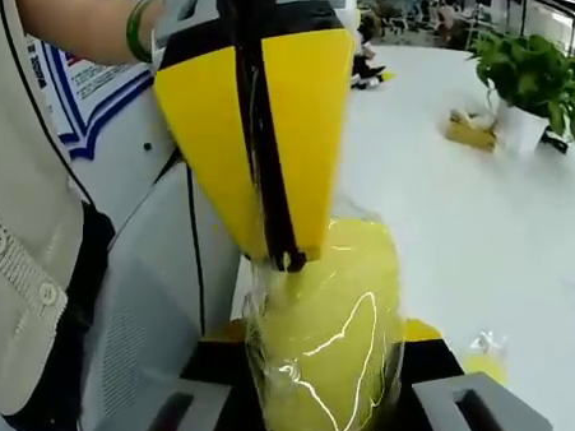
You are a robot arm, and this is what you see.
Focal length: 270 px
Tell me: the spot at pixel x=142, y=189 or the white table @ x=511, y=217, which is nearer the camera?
The white table @ x=511, y=217 sits closer.
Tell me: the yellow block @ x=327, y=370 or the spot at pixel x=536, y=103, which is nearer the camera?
The yellow block @ x=327, y=370 sits closer.
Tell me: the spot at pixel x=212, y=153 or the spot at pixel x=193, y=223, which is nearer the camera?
The spot at pixel x=212, y=153 sits closer.
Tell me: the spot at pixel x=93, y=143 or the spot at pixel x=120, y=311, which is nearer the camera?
The spot at pixel x=120, y=311 sits closer.
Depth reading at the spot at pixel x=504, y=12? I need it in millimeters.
That's 2816 mm.
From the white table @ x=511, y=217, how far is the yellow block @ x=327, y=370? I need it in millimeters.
I get 511 mm.
